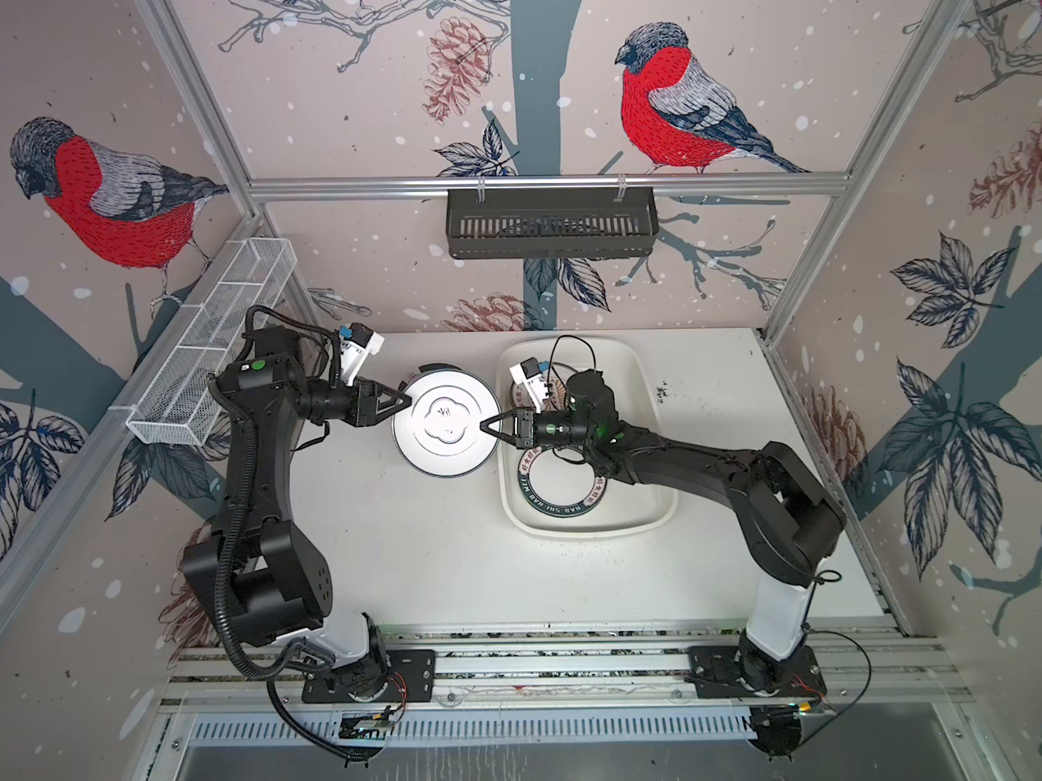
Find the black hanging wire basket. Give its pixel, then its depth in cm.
(480, 226), 95.5 cm
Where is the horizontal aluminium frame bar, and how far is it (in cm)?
(262, 187), 94.1 cm
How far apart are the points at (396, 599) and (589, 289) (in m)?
0.81
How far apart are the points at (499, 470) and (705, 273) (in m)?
0.70
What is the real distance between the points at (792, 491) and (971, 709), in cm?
56.2
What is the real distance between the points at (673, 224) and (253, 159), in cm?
86.7
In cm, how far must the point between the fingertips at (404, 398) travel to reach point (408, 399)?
2.1
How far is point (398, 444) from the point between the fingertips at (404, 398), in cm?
7.5
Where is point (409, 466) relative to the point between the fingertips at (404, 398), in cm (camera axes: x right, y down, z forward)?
0.9, 11.0, -0.2
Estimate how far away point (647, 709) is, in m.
0.72
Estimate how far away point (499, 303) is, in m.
1.21
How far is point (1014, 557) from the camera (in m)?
0.64
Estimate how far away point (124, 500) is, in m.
0.68
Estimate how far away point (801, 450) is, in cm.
102.5
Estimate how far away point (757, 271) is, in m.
1.14
